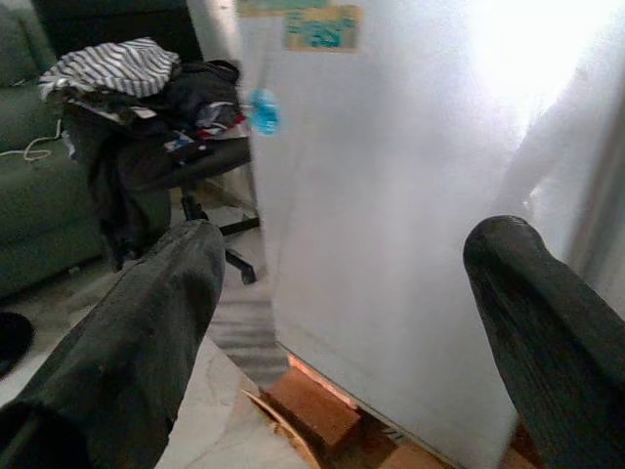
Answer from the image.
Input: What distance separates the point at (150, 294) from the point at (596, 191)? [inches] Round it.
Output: about 14 in
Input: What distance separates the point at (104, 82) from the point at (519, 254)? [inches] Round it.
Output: about 47 in
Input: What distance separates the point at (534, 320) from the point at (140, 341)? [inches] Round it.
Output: about 3 in
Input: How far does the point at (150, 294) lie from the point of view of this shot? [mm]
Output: about 68 mm
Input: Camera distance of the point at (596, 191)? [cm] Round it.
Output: about 32 cm
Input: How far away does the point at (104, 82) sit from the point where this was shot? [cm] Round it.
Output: about 103 cm
